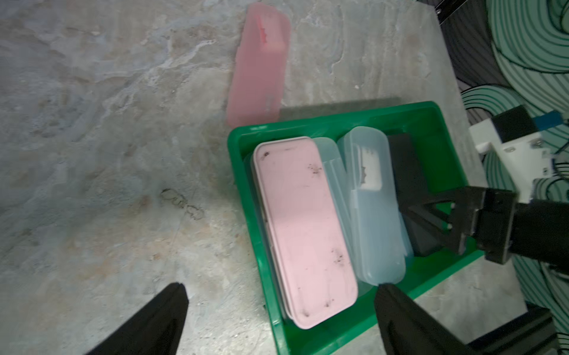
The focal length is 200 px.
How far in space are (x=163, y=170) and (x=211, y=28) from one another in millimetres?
229

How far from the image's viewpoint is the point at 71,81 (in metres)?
0.241

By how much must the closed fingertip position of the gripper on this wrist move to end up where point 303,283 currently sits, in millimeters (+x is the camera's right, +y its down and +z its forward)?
(25, 62, 132)

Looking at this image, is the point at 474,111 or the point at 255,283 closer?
the point at 255,283

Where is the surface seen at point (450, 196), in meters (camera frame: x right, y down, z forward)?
(0.191, 0.019, 0.225)

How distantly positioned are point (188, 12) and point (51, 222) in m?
0.321

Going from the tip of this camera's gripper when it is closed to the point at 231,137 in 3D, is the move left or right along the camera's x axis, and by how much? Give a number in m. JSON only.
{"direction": "left", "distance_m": 0.060}

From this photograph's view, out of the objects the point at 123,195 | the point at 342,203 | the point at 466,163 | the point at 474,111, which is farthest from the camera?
the point at 474,111

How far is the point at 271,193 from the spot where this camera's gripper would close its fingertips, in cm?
15.0

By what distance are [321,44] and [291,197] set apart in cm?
30.9

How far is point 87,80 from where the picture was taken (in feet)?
0.810

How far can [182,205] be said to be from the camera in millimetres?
251

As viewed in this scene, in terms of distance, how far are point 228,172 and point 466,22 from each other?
2.348ft

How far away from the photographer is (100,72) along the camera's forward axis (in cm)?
25.3

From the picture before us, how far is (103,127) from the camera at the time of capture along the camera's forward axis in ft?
0.792

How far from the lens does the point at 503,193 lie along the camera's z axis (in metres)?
0.196

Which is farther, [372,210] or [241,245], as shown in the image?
[372,210]

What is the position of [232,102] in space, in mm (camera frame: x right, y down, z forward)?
(-73, -106, 294)

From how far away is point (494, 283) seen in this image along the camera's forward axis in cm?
39.5

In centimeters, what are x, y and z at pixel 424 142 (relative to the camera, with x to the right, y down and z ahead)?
(27.7, -6.6, 38.5)

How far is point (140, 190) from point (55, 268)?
0.103 m

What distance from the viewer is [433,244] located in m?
0.333

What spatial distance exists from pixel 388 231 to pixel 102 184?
1.283 feet

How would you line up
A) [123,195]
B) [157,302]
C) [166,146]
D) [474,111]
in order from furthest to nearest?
[474,111], [166,146], [123,195], [157,302]

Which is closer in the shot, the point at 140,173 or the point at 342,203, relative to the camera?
the point at 140,173

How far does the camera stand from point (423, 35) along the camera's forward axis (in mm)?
511

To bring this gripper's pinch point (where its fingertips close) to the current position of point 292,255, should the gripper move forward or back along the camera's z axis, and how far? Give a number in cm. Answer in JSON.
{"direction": "forward", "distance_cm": 13.6}
